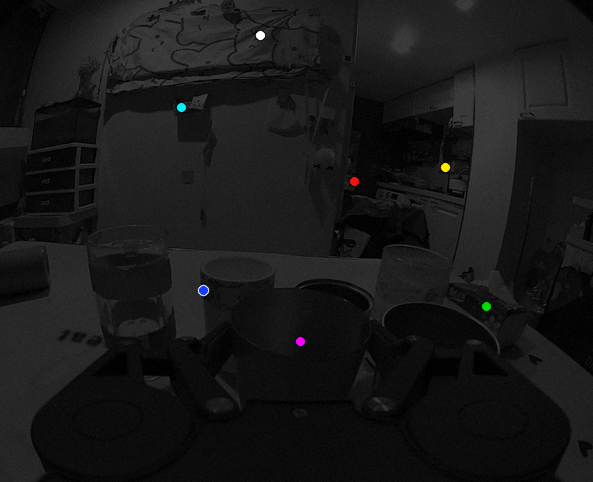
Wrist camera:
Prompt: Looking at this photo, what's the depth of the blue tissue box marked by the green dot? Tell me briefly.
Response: About 31.2 cm from the camera.

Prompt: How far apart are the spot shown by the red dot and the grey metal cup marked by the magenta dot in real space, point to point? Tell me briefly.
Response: Looks like 344.1 cm.

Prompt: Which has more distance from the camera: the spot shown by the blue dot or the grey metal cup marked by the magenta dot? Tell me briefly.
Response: The spot shown by the blue dot is the farther one.

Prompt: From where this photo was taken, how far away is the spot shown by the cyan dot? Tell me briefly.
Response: 96.7 cm.

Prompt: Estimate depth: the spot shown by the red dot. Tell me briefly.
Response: Estimated at 338.3 cm.

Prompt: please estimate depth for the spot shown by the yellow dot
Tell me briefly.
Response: The camera is 256.0 cm from the spot shown by the yellow dot.

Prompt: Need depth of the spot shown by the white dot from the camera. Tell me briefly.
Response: About 91.3 cm from the camera.

